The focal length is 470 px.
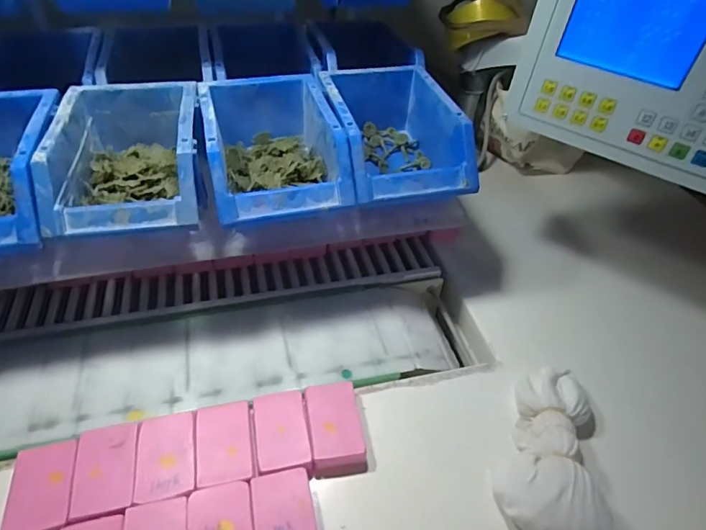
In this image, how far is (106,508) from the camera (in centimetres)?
34.8

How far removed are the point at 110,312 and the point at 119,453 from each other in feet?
0.59

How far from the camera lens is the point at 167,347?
464 millimetres

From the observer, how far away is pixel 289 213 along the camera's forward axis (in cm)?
42.1

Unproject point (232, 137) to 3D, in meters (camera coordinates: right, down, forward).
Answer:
(-0.132, -0.139, 0.516)

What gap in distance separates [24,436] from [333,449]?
0.26 meters

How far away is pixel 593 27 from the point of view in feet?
1.34

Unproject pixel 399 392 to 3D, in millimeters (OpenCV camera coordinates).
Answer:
(44, 121, 449)

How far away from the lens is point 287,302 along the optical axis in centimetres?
52.5

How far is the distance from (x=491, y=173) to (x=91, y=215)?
0.56 m

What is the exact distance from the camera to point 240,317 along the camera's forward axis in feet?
1.65

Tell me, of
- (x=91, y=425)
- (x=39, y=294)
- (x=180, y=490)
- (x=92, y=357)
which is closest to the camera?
(x=180, y=490)

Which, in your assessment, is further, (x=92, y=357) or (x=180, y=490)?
(x=92, y=357)

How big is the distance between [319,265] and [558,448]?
0.32m

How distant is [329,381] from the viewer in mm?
447

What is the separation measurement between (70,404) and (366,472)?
0.871 ft

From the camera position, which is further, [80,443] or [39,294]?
[39,294]

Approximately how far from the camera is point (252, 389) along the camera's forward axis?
438 mm

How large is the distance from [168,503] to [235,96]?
38.3 centimetres

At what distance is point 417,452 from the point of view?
40.6 centimetres

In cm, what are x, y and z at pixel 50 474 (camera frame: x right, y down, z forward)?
(-23.3, 16.2, 36.4)

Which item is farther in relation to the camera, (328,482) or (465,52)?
(465,52)

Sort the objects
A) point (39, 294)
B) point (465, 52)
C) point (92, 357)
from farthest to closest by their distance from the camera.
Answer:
point (465, 52) → point (39, 294) → point (92, 357)
